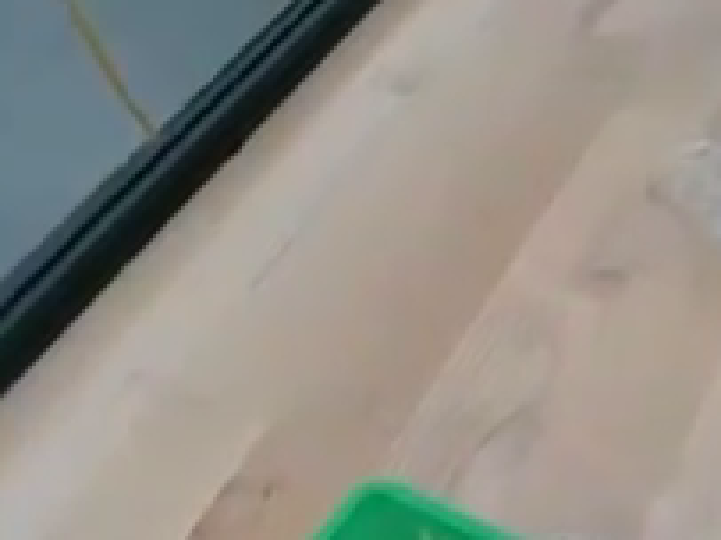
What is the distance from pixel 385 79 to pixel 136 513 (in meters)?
0.261

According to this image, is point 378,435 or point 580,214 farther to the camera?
point 580,214

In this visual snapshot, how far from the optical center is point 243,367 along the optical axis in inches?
17.26

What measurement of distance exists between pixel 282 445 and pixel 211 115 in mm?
202

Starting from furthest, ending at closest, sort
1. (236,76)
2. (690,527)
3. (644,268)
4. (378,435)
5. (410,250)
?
(236,76) > (410,250) > (644,268) > (378,435) > (690,527)

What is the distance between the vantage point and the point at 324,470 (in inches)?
15.31

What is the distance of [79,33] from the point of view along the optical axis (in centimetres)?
266.6

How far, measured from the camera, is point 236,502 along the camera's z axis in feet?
1.276

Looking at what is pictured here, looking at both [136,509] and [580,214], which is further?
[580,214]

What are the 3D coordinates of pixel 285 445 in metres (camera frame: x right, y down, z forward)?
(-0.025, 0.061, 0.402)

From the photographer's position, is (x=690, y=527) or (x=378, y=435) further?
(x=378, y=435)

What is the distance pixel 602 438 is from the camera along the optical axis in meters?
0.370

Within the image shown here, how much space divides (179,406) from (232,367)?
0.96 inches

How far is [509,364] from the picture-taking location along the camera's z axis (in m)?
0.406

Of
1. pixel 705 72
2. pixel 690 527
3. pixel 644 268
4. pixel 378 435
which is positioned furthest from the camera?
pixel 705 72

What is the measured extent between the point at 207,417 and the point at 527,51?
250 millimetres

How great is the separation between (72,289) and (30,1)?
255.3cm

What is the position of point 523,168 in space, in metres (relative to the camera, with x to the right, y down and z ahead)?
(0.070, -0.042, 0.492)

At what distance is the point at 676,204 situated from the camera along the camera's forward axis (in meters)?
0.452

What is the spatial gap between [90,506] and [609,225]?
0.219 metres

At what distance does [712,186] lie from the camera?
0.454 m

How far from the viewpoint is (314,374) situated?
1.402 ft

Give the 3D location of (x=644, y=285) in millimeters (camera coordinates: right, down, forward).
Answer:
(106, 6, 420)
